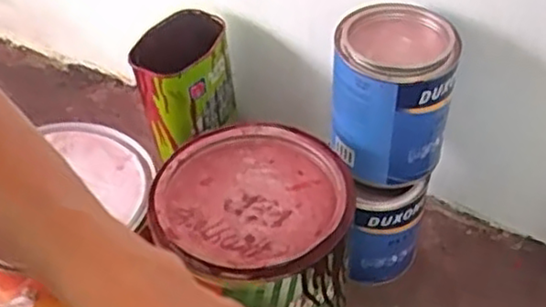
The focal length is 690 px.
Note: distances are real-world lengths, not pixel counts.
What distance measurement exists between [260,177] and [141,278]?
28.3 centimetres

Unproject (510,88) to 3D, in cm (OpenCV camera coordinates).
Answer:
(22.3, -6.2, 62.5)

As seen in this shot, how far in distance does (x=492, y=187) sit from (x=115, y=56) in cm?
48.5

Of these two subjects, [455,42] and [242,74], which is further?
[242,74]

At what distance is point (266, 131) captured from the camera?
600 millimetres

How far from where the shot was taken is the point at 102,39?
0.87 meters

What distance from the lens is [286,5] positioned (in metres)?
0.69

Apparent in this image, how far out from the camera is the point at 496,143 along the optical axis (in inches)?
26.69

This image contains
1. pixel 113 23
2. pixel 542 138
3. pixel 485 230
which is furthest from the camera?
pixel 113 23

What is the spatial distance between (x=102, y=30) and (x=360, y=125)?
0.41 m

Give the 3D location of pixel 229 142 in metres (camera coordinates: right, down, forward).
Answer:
(-0.037, -0.009, 0.597)

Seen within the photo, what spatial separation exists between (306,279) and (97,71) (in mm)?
519

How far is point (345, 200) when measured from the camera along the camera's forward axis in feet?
1.79

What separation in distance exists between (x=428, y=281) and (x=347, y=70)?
0.27 meters

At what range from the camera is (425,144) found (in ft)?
1.93

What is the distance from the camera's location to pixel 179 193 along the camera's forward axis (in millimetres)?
567

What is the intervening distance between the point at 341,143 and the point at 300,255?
0.504 feet

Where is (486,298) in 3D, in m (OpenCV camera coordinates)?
(0.221, 0.150, 0.691)

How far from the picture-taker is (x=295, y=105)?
0.77m

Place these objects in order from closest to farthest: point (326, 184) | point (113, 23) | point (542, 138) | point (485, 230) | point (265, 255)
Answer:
point (265, 255), point (326, 184), point (542, 138), point (485, 230), point (113, 23)

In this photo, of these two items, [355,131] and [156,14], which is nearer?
[355,131]

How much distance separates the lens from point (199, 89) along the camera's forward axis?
710 millimetres

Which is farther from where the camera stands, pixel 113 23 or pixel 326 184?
pixel 113 23
